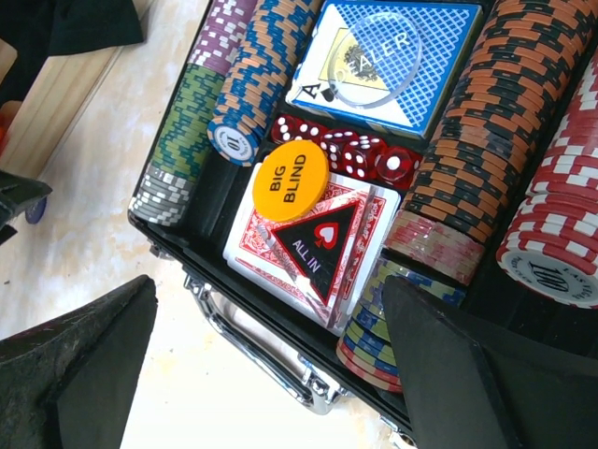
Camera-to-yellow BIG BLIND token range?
roughly 219 mm
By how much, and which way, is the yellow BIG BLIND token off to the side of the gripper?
9 mm right
